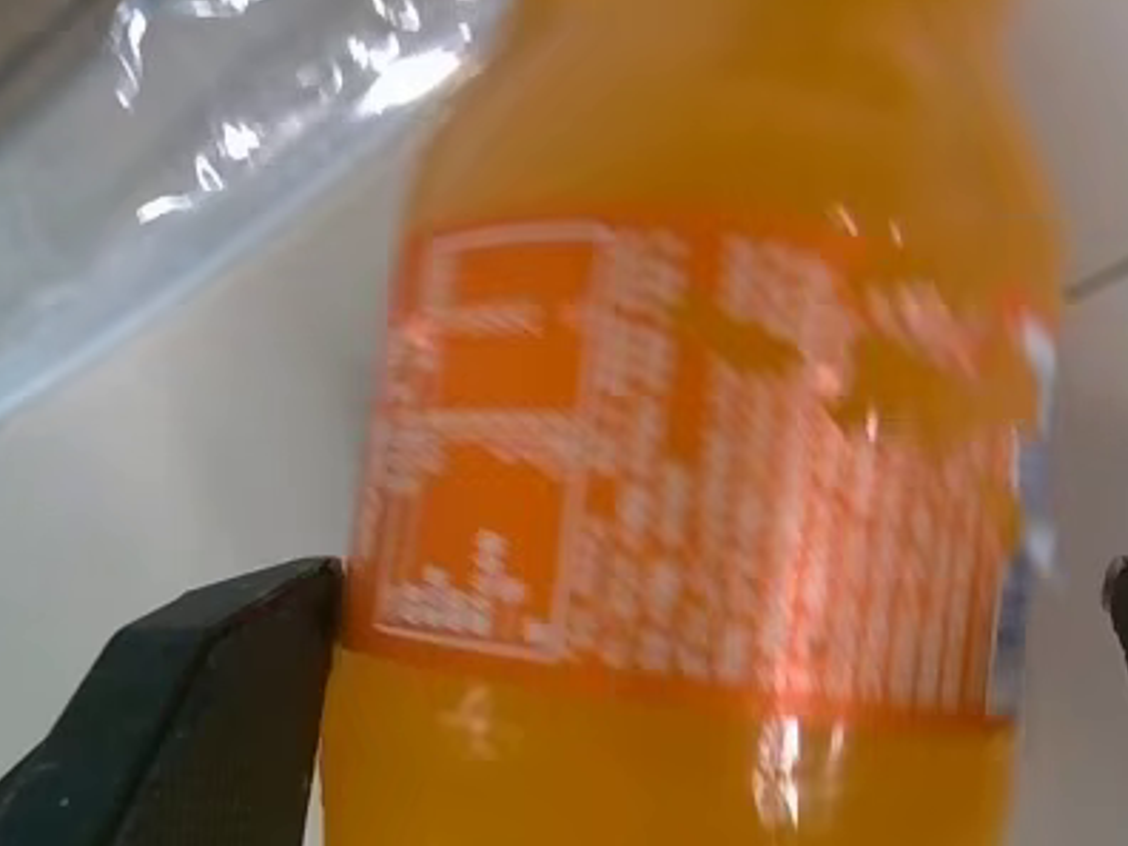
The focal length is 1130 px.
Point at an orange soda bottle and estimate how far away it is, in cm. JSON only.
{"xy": [713, 508], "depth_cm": 7.6}
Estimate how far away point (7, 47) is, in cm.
13.4
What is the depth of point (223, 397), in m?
0.15
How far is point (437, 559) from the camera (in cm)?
8.3
